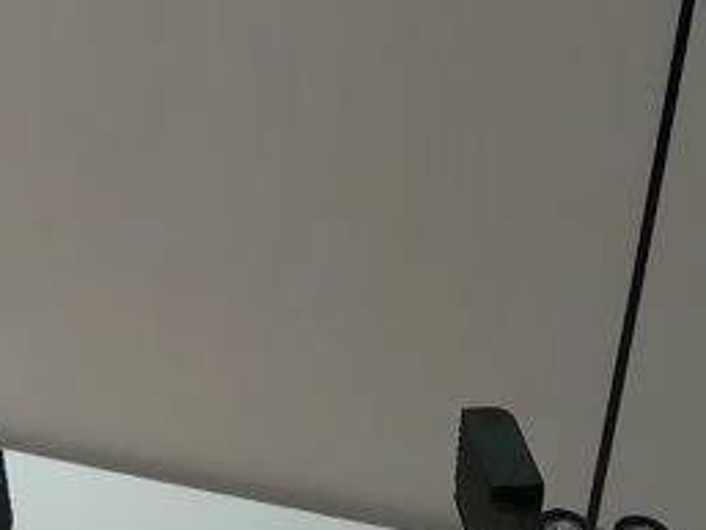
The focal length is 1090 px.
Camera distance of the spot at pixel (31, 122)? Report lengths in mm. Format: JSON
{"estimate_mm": 416}
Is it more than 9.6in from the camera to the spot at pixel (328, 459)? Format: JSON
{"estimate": true}
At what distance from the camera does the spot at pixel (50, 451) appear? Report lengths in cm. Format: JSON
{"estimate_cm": 49.1}
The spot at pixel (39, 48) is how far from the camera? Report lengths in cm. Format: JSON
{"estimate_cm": 40.1}
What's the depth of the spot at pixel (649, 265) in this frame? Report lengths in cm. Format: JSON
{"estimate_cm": 40.6}
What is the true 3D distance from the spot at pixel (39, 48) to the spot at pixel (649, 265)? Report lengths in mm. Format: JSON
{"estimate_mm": 240}
